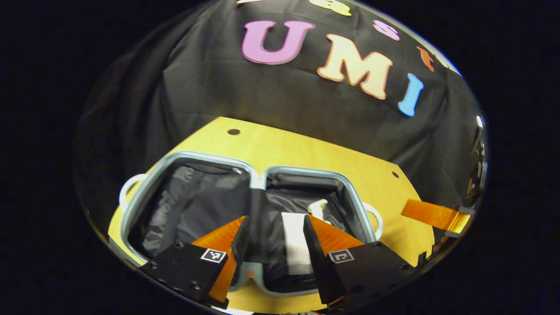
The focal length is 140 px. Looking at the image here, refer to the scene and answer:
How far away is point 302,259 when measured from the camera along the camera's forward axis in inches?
7.31

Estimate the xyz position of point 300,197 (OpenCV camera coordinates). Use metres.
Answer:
(0.051, 0.100, 0.322)

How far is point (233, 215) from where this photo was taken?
0.716 ft

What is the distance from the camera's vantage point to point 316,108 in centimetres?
57.0

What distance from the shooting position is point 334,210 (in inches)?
11.99

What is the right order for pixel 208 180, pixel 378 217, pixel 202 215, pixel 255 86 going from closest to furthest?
1. pixel 202 215
2. pixel 208 180
3. pixel 378 217
4. pixel 255 86

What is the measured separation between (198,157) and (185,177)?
0.06 meters

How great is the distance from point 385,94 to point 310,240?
74.4 cm

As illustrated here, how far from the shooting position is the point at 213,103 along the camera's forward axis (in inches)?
23.60

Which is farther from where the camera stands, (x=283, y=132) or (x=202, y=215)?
(x=283, y=132)

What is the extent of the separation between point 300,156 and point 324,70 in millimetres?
425

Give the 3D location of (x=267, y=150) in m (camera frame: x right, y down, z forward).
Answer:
(-0.041, -0.038, 0.487)

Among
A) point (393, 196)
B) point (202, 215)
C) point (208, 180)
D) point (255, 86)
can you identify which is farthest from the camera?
point (255, 86)

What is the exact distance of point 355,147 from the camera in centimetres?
66.7

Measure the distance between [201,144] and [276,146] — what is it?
0.904ft

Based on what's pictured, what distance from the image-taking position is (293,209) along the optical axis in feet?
0.96

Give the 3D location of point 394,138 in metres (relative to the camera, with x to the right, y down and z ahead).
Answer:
(0.662, -0.145, 0.589)

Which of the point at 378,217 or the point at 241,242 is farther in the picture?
the point at 378,217

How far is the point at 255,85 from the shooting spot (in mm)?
533

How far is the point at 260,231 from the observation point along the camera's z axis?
0.634 feet

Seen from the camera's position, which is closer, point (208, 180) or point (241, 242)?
point (241, 242)

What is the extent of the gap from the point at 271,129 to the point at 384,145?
641 millimetres

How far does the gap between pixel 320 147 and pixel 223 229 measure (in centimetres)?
56.0
